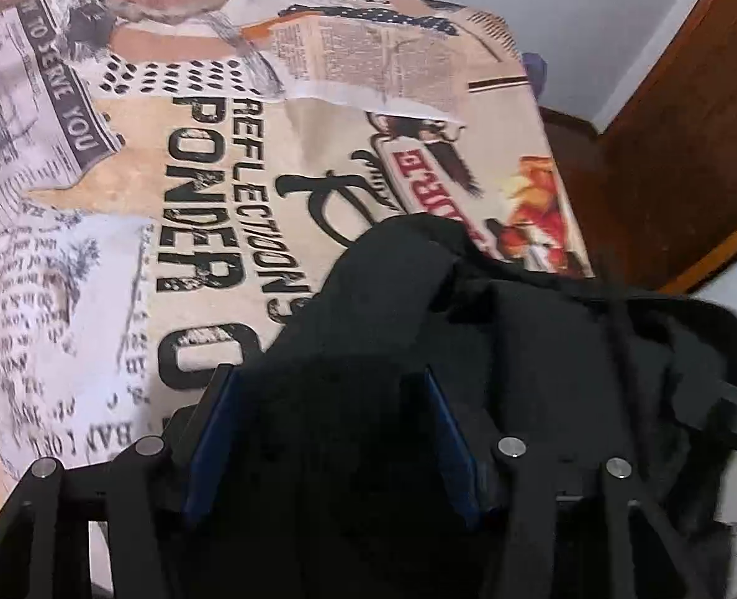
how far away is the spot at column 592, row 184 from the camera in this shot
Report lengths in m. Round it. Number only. 1.47
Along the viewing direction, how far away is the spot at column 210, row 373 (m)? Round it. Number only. 0.13
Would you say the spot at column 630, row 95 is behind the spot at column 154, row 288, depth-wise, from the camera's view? Yes
